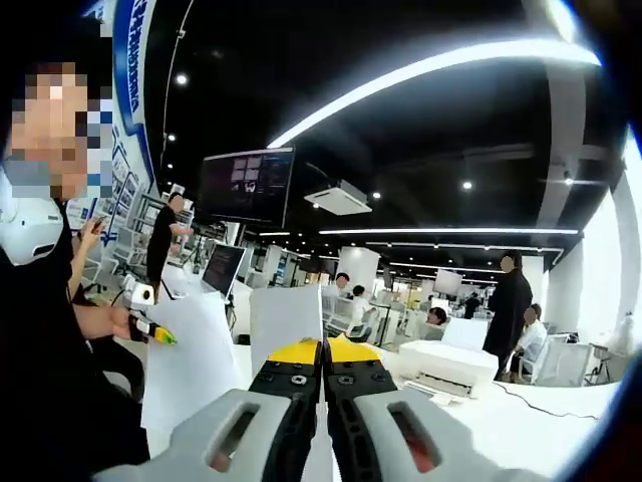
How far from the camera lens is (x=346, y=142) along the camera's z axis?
2640 millimetres

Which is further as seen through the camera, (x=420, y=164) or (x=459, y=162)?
(x=420, y=164)

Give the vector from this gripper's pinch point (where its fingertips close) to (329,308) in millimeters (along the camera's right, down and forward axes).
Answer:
(114, 1045, 3345)

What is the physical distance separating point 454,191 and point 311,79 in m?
2.710

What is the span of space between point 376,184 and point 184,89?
3434 millimetres

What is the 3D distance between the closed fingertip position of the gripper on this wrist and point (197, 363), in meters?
0.353

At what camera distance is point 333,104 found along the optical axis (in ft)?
5.217

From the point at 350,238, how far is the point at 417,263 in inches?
82.67

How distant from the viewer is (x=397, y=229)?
460.0 cm

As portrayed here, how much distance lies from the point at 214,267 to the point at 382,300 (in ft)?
11.147

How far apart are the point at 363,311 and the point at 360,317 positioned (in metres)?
0.116

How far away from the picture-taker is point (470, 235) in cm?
424.9

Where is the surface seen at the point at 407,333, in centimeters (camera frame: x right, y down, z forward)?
(227.6, 239.2, 493.1)

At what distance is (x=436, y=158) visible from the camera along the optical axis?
2.414 metres

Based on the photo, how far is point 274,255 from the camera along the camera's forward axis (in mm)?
5193

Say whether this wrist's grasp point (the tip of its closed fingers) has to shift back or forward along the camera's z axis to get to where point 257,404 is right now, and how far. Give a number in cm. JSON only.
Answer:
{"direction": "back", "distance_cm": 7.9}

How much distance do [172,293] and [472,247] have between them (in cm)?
567.5

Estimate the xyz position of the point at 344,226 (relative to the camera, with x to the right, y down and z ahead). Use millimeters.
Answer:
(559, -436, 5242)

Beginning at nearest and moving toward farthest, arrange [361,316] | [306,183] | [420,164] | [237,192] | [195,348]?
[195,348] → [237,192] → [420,164] → [361,316] → [306,183]

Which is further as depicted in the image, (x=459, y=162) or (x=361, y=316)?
(x=361, y=316)

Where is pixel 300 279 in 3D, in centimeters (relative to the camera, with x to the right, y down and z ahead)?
(-53.3, 87.7, 512.5)

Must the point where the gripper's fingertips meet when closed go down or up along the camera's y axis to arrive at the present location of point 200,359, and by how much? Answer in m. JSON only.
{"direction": "down", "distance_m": 0.166}

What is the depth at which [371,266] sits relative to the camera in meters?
5.647

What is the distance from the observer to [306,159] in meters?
3.163

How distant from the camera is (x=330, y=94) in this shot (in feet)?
6.266

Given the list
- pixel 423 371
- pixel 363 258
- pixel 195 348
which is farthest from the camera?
pixel 363 258

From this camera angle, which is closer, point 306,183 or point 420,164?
point 420,164
